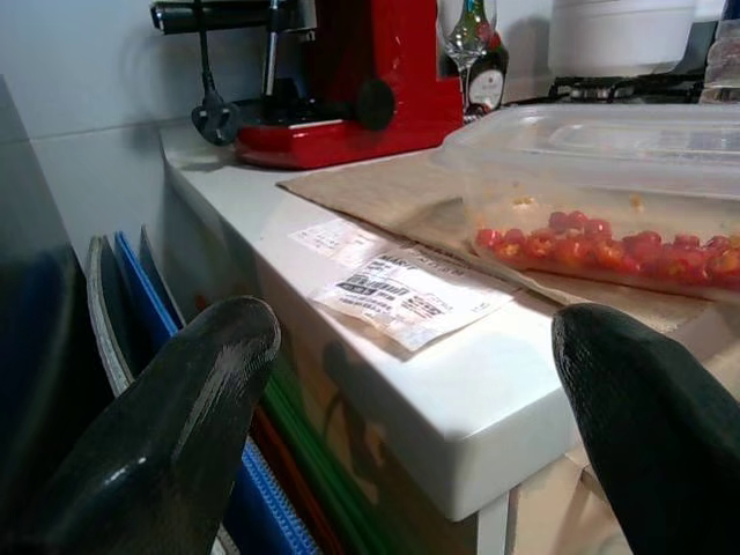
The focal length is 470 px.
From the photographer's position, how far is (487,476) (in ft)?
0.483

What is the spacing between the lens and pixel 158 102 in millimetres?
576

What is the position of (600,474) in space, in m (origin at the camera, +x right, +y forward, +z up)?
(0.039, 0.082, -0.035)

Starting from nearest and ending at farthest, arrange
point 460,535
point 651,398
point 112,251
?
point 651,398
point 460,535
point 112,251

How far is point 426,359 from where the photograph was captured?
0.553ft

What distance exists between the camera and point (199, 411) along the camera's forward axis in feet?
0.213

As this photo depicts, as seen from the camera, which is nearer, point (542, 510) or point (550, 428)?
point (550, 428)

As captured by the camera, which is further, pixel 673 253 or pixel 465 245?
pixel 465 245

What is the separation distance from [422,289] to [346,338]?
45 mm

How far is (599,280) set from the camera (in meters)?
0.200

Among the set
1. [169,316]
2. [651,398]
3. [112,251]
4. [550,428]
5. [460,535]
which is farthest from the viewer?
[112,251]

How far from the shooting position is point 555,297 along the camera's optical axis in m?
0.191

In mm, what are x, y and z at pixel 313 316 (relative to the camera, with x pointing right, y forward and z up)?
(-28, 211, -17)

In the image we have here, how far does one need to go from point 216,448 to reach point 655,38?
77.8 cm

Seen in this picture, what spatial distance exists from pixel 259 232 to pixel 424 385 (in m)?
0.192

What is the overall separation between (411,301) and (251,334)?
124 mm

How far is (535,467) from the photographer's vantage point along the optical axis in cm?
16.3

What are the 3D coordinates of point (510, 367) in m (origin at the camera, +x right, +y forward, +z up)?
(0.046, 0.162, -0.031)

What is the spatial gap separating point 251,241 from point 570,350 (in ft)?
0.792

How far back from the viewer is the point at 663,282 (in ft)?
0.612

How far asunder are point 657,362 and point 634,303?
133mm

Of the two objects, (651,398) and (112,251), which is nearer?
(651,398)

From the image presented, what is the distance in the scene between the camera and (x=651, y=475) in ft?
0.220
